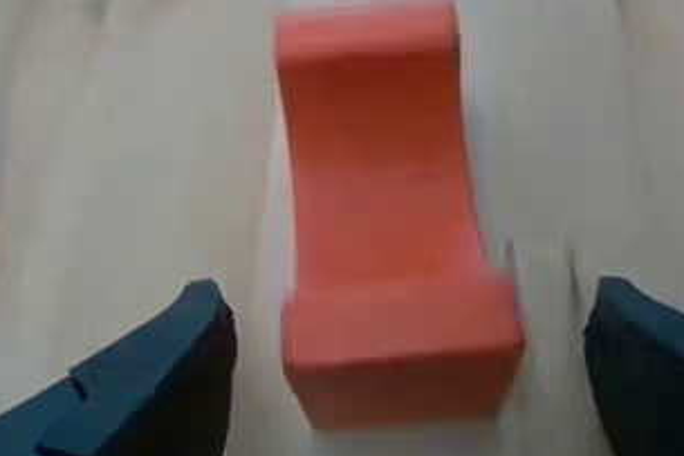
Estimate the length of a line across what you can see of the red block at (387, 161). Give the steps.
Actual size ~ 6.5 cm
Edge pixels: (375, 3), (408, 420)
Apparent size = sqrt((408 - 375)**2 + (420 - 3)**2) = 418 px
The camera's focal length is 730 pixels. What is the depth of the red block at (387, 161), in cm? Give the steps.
Depth = focal length * actual size / apparent size = 730 * 6.5 / 418 = 11.4 cm
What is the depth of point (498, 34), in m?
0.15
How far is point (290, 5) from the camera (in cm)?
16.2
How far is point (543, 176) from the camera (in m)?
0.13
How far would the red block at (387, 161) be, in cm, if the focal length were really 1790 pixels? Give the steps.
Depth = focal length * actual size / apparent size = 1790 * 6.5 / 418 = 27.8 cm
